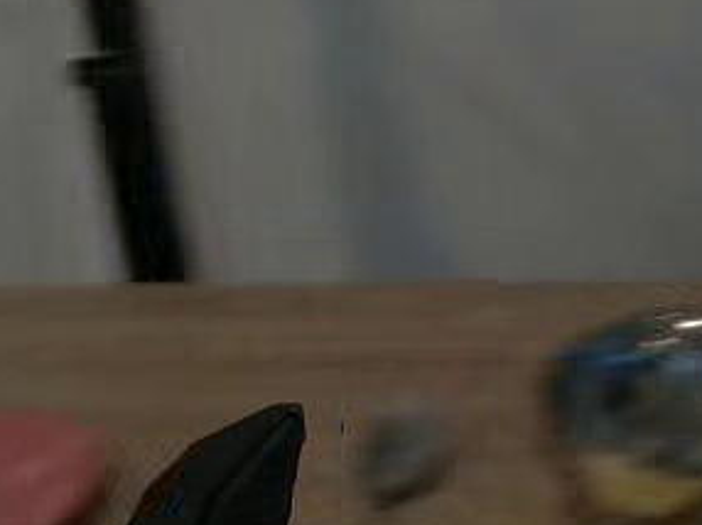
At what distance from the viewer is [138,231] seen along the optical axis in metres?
1.097

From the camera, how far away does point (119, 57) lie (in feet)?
3.476

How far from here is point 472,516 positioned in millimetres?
431

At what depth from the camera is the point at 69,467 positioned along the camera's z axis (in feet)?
1.743

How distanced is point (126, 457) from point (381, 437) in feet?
0.446

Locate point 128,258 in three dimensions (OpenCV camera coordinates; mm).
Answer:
(-233, -3, 1114)

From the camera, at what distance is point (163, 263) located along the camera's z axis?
3.708 ft

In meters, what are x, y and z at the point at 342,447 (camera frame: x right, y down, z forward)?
(-0.004, 0.095, 0.513)

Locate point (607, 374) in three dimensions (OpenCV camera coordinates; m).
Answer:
(0.110, 0.048, 0.416)

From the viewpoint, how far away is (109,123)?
3.485 ft

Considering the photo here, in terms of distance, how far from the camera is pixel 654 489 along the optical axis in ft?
1.131

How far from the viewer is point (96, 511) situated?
498 mm

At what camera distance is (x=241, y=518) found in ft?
0.289
